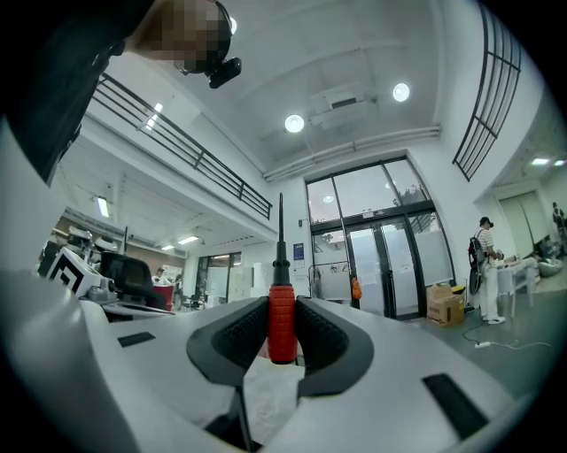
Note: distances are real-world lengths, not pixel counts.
Euclidean distance pixel (223, 237) to pixel (310, 222) - 2.92 metres
closer: pixel (186, 216) or pixel (310, 222) - Pixel (186, 216)
pixel (196, 302) depth estimate - 4.04 metres
which nearer pixel (223, 237) or pixel (370, 241) - Pixel (370, 241)
